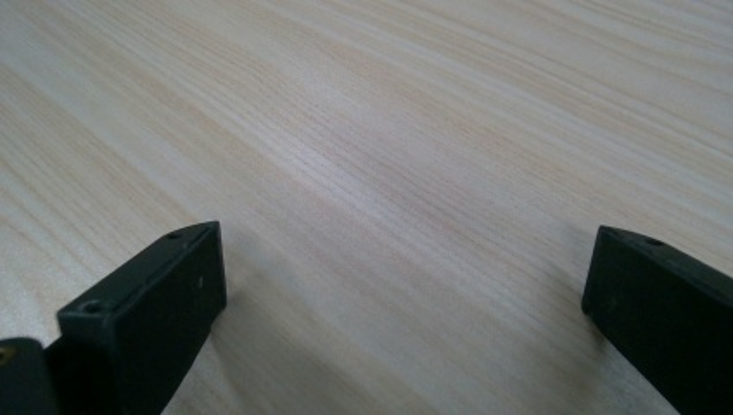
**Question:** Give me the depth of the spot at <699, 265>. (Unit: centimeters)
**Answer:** The distance between the lens and the spot at <699, 265> is 6.4 centimeters.

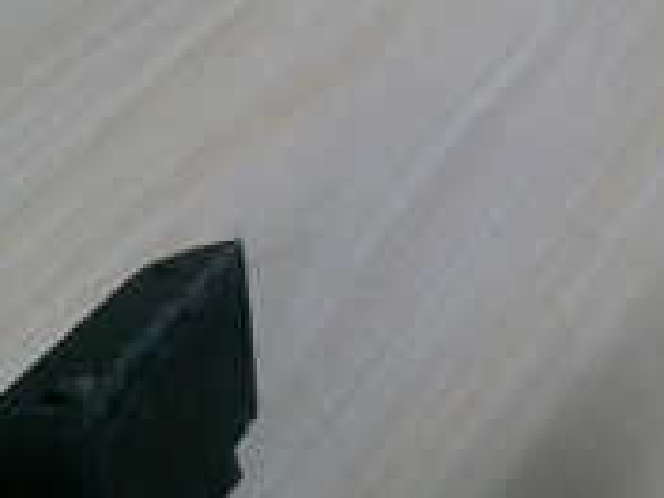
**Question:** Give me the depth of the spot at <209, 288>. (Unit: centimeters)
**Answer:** The distance between the lens and the spot at <209, 288> is 8.8 centimeters.

